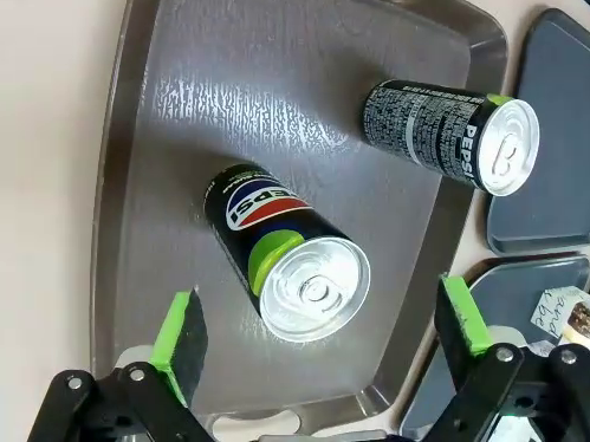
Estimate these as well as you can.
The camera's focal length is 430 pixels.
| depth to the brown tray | 251 millimeters |
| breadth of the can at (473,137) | 48 millimeters |
